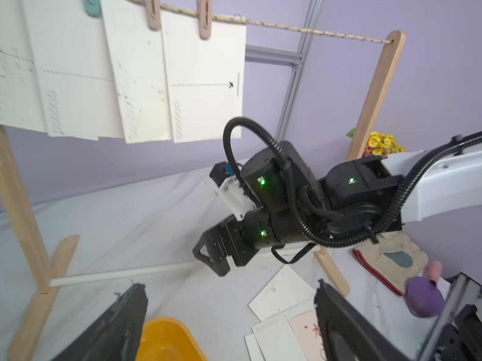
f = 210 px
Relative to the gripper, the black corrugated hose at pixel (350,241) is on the right.
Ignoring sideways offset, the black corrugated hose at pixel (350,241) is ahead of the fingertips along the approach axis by 10.0 centimetres.
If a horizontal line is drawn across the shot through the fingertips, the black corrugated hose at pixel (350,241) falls above it.
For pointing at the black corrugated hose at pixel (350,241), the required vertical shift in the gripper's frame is down.
